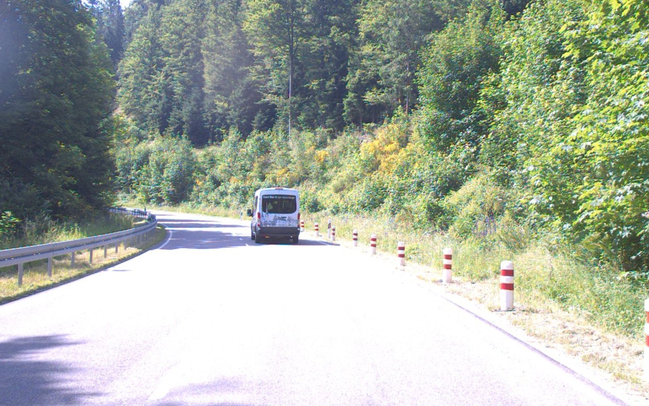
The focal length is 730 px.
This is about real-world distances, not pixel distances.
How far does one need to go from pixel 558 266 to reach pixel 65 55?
1345 inches

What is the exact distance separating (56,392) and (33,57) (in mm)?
35972

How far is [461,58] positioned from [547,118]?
19.8 meters

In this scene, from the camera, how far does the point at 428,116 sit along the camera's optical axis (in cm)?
4004

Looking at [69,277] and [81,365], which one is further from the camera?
[69,277]

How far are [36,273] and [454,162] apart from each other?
825 inches

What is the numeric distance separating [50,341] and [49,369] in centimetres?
164

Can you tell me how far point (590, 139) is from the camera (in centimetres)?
1125

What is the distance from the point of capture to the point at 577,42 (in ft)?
38.6

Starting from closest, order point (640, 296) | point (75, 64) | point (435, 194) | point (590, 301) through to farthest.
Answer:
1. point (640, 296)
2. point (590, 301)
3. point (435, 194)
4. point (75, 64)

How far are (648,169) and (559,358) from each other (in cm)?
367

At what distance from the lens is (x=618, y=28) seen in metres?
12.1

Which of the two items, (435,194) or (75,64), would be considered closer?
(435,194)

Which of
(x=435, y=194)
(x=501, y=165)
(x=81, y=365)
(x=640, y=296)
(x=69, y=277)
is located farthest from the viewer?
(x=435, y=194)

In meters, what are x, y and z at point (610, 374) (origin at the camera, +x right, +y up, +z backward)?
(2.74, -1.57, -6.86)

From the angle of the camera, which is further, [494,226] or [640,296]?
[494,226]

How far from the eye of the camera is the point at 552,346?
27.6 feet

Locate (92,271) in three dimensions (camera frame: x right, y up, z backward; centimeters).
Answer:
(-599, -169, -1902)

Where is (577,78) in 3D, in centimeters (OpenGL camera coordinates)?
(825, 386, -2342)

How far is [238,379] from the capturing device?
6749 mm

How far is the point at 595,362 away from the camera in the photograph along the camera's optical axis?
24.4 feet

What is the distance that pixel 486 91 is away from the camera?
3675 cm

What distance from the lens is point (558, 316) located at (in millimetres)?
10374
